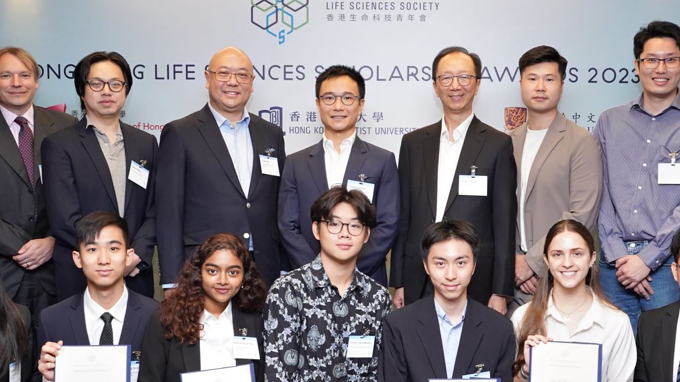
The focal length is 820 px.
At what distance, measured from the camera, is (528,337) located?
3207 millimetres

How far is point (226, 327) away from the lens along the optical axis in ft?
10.9

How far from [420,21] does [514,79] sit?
68cm

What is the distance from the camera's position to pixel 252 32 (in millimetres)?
5176

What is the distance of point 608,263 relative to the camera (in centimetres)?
405

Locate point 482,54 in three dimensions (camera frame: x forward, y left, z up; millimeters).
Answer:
(5094, -883, 838)

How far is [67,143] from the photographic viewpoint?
421 centimetres

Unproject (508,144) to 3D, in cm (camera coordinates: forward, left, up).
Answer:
(404, -83, 23)

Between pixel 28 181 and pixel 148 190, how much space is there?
629 millimetres

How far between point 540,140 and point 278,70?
1.79 meters

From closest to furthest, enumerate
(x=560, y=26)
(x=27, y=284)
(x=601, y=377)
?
(x=601, y=377) < (x=27, y=284) < (x=560, y=26)

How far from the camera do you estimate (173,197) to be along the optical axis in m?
4.12

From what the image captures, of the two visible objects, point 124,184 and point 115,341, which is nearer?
point 115,341

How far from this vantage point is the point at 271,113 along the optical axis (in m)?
5.20

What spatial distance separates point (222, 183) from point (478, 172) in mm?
1277

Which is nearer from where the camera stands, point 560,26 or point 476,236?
point 476,236

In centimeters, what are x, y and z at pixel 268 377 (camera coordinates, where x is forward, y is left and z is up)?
(323, 28, -75)

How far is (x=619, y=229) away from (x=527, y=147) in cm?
62

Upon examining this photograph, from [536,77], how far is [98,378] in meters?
2.52

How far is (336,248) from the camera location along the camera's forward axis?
129 inches

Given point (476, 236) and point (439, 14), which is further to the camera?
point (439, 14)

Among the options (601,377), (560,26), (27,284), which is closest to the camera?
(601,377)

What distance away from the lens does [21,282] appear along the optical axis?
4.23 meters
